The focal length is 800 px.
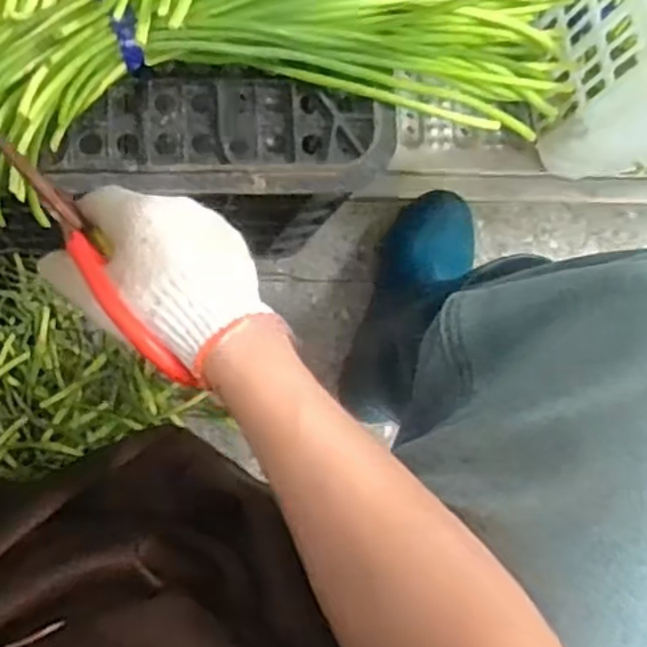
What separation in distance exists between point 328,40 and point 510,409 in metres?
0.270

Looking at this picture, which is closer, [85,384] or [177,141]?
[177,141]

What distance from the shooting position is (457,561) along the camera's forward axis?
0.345 metres

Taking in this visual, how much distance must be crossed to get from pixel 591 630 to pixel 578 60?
0.522 metres

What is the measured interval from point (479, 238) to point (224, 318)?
20.53 inches

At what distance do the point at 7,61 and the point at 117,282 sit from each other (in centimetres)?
16.7

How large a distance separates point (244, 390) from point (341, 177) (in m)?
0.223

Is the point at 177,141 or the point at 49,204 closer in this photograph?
the point at 49,204

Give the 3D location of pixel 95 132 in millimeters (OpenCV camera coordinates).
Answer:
(-152, -127, 505)

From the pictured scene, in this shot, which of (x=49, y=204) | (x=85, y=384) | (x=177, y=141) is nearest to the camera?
(x=49, y=204)

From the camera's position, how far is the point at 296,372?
1.242 ft

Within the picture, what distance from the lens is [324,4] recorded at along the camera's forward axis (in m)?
0.495

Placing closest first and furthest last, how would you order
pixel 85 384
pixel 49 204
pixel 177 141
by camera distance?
pixel 49 204, pixel 177 141, pixel 85 384

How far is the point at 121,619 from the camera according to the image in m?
0.379

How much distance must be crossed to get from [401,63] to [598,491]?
0.312 metres

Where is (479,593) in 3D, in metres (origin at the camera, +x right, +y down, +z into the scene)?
(0.059, 0.106, 0.341)

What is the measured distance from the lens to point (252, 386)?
0.363m

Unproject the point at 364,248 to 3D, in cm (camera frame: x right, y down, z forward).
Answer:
(3.5, -7.8, 81.4)

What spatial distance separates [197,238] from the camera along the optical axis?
40.2 centimetres

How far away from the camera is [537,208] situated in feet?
2.804

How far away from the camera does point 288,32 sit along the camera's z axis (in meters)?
0.500

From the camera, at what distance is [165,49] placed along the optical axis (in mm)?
477
